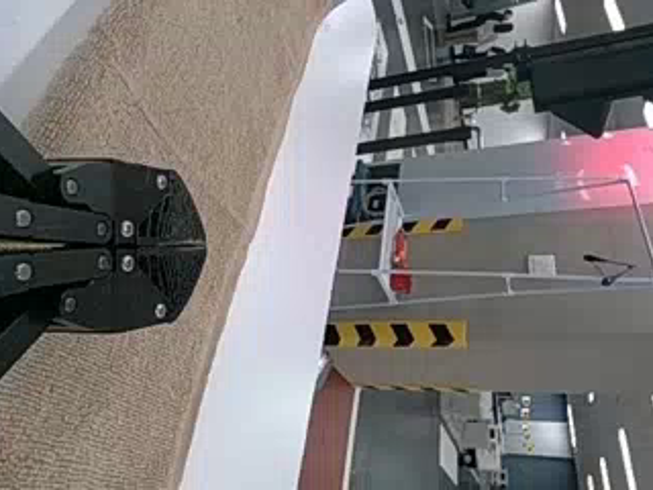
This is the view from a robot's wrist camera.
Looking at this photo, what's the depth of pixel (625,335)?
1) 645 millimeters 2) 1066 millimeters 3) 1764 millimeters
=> 3
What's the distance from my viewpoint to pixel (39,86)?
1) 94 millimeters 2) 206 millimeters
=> 2
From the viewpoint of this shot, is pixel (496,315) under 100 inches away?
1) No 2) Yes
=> 2
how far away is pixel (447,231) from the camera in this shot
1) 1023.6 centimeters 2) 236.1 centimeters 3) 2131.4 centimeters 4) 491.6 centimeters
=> 2
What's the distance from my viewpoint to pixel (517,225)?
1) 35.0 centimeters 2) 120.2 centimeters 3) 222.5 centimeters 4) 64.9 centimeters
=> 3
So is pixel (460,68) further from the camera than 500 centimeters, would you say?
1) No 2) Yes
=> 1
